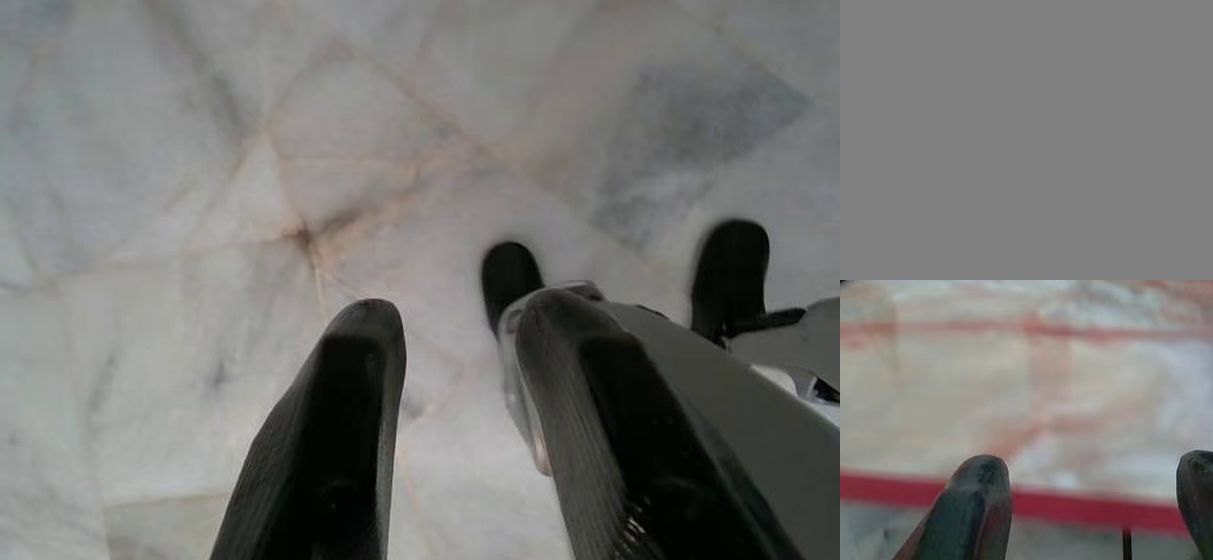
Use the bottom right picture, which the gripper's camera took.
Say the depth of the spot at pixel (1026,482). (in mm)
147 millimeters
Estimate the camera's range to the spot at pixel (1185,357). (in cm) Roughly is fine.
22 centimeters
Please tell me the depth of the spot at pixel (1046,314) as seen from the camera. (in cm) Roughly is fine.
26 centimeters
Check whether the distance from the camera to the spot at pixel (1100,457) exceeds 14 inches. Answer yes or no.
no
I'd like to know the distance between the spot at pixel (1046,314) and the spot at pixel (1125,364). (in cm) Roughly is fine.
7 centimeters
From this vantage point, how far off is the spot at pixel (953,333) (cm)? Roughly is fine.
25 centimeters
